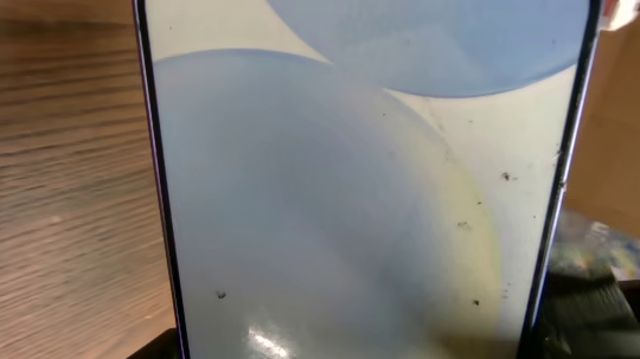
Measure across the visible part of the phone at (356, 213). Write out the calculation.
Real size ≈ 7.4 cm
Endpoints: (162, 213), (557, 213)
Size in the image = 557 - 162 = 395 px
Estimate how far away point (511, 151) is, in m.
0.069
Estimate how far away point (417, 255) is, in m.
0.074
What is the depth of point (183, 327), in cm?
7.5
